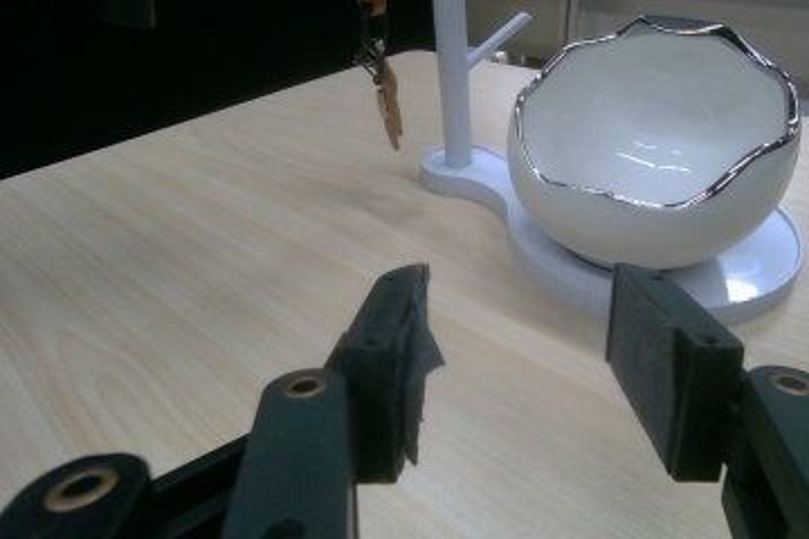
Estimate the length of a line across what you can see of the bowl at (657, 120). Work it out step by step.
Physical span ≈ 12.0 cm
Edges: (508, 135), (796, 149)
Span in pixels = √((796 - 508)² + (149 - 135)²) = 288 px
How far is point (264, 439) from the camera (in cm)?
5.8
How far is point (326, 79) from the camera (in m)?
0.55
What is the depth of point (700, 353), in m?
0.07
